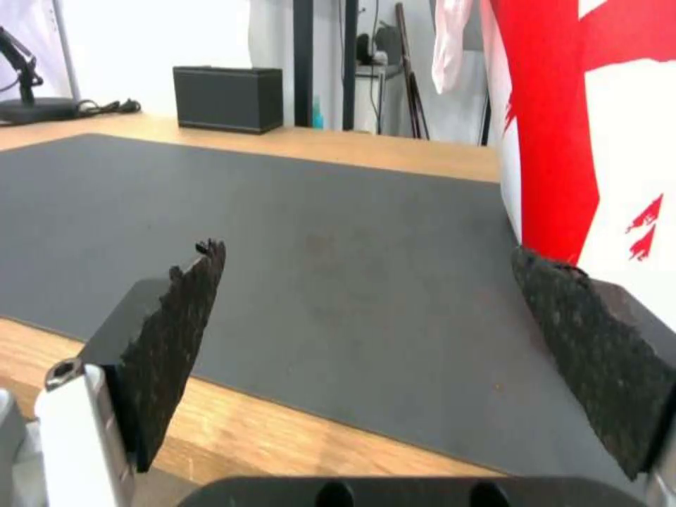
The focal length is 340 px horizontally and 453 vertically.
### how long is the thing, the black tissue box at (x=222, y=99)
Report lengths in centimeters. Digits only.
22.9

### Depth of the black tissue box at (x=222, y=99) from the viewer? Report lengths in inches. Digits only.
28.4

